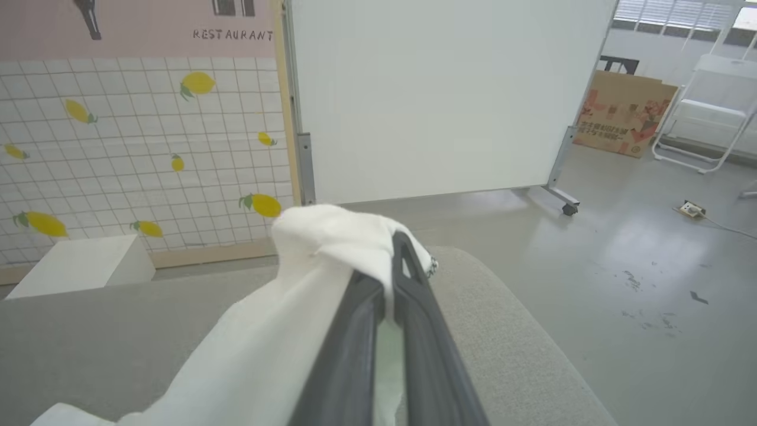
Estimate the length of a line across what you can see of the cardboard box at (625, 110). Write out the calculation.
True size ≈ 50.9 cm
Opposite edges: (616, 153), (634, 75)
Apparent size = √((634 − 616)² + (153 − 75)²) = 80 px
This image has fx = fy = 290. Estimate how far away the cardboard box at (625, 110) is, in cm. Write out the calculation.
Depth = focal length × true size ÷ apparent size = 290 × 50.9 ÷ 80 = 184.5 cm
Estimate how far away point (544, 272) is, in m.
1.053
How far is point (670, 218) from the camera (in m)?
1.385
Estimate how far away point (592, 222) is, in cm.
132.9
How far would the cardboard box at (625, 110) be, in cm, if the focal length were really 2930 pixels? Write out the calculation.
Depth = focal length × true size ÷ apparent size = 2930 × 50.9 ÷ 80 = 1864.2 cm
